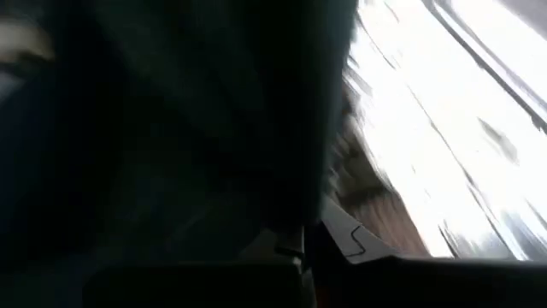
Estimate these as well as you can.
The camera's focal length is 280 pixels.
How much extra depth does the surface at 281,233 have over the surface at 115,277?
3.5 centimeters
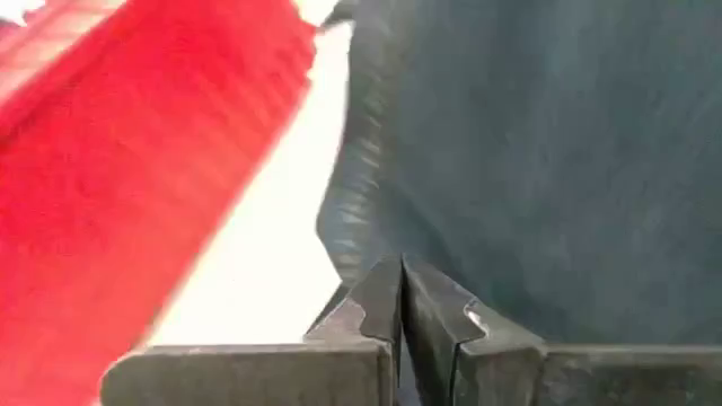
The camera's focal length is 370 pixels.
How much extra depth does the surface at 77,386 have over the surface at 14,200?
5.2 centimeters
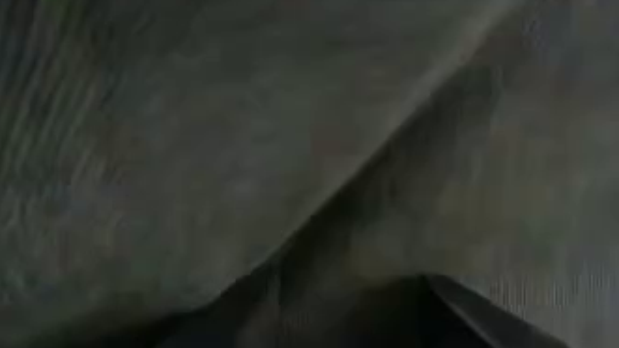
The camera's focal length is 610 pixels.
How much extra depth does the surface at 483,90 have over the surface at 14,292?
3.0 centimeters
